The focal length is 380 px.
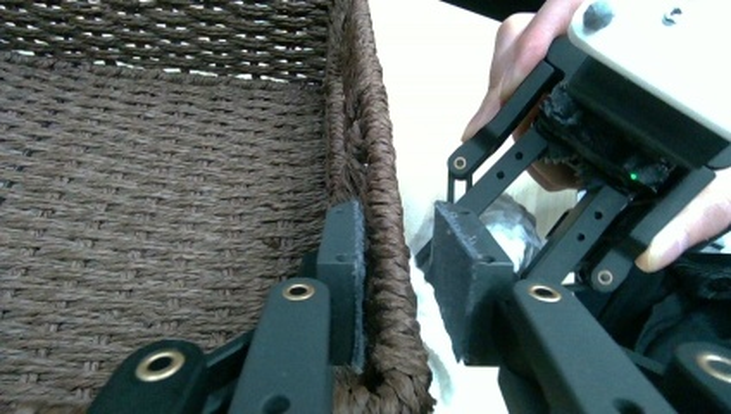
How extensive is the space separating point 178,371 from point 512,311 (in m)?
0.06

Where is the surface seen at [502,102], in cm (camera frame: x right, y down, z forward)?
(5.6, -4.3, 15.2)

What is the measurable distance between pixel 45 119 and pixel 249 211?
152mm

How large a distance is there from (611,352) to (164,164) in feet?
0.82

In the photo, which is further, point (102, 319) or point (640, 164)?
point (102, 319)

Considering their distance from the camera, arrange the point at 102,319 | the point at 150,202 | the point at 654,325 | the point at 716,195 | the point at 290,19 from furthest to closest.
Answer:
the point at 654,325 > the point at 290,19 > the point at 150,202 > the point at 102,319 > the point at 716,195

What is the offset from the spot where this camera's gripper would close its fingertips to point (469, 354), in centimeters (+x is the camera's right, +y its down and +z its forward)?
(1.2, 2.3, -3.7)

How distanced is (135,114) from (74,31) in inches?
2.81

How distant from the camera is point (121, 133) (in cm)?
24.6

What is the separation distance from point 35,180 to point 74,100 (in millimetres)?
67

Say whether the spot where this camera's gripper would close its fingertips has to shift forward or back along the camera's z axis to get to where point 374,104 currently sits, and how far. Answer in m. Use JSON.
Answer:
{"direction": "forward", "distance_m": 0.022}

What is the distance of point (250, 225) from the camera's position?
22.3 centimetres

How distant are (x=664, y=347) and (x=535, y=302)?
0.980 feet

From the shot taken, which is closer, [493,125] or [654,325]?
[493,125]

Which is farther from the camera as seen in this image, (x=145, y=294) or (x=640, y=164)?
(x=145, y=294)

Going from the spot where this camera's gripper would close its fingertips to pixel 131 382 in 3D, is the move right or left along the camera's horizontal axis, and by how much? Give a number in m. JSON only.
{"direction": "left", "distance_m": 0.041}

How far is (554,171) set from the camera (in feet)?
0.56

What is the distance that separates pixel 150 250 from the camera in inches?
8.07

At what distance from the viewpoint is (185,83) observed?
0.28 metres

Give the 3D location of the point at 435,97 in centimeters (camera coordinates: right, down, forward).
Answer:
(6.2, -9.8, 33.3)

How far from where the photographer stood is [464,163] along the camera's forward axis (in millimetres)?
153

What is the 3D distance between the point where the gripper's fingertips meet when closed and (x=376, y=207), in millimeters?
13

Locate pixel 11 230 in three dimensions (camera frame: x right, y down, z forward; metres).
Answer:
(-0.191, 0.012, 0.200)

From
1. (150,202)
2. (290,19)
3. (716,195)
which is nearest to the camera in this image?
(716,195)

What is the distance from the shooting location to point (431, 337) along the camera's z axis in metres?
0.21

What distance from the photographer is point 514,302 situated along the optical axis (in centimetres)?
6.7

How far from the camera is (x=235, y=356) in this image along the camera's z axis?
6.1 centimetres
